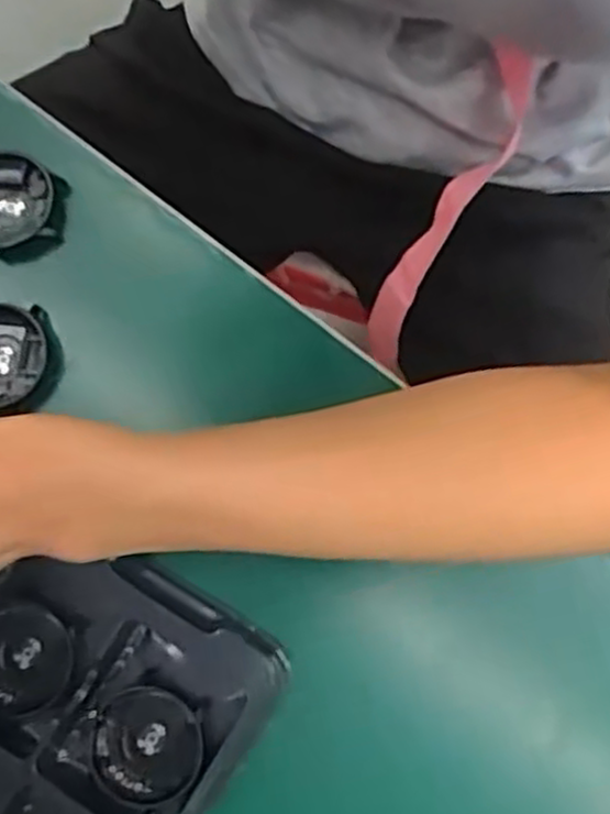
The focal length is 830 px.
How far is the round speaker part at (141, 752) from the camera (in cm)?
32.3
